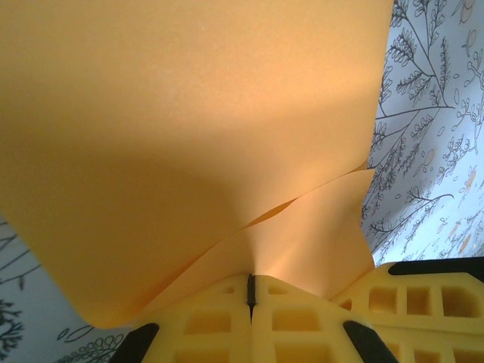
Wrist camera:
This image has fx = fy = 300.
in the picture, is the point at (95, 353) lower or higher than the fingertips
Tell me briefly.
The point at (95, 353) is lower in the picture.
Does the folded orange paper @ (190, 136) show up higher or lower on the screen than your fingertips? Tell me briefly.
The folded orange paper @ (190, 136) is higher in the shot.
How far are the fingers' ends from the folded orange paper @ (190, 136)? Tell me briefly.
From the fingertips, the distance to the folded orange paper @ (190, 136) comes to 5.5cm.
